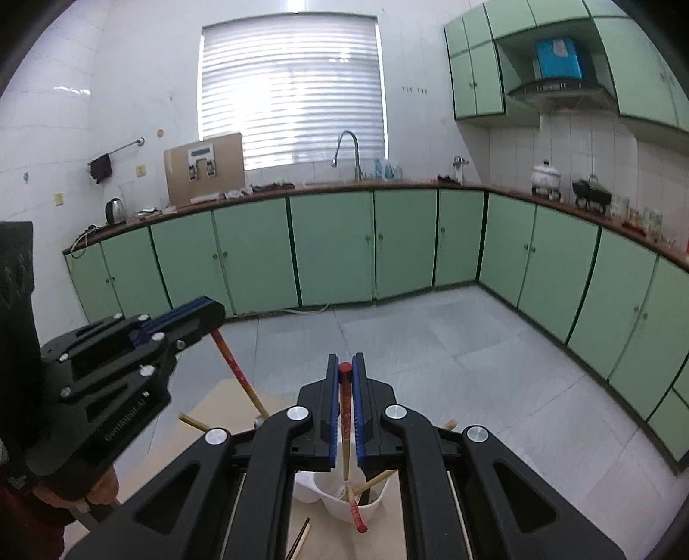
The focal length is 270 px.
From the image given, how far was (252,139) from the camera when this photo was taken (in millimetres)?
1618

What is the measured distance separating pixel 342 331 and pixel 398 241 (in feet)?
2.143

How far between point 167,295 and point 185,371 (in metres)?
0.555

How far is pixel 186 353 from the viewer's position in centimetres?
134.0

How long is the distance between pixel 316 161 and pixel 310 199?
624mm

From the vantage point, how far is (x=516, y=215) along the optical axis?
1381mm

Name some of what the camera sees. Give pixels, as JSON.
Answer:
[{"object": "chopstick", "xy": [345, 414]}]

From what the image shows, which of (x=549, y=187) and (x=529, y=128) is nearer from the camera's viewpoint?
(x=549, y=187)

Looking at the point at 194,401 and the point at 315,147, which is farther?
the point at 315,147

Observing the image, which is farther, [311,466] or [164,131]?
[164,131]

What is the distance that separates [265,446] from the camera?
0.199 ft

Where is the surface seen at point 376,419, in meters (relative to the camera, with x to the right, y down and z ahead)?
(0.010, 0.040, 0.077)

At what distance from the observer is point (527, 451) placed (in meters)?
0.690

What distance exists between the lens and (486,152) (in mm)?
2017

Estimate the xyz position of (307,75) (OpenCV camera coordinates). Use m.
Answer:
(-0.278, -1.640, 1.475)

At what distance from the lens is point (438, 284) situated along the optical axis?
1.855 meters

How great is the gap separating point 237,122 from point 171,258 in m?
1.095

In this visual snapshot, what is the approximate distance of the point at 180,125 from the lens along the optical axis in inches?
54.87
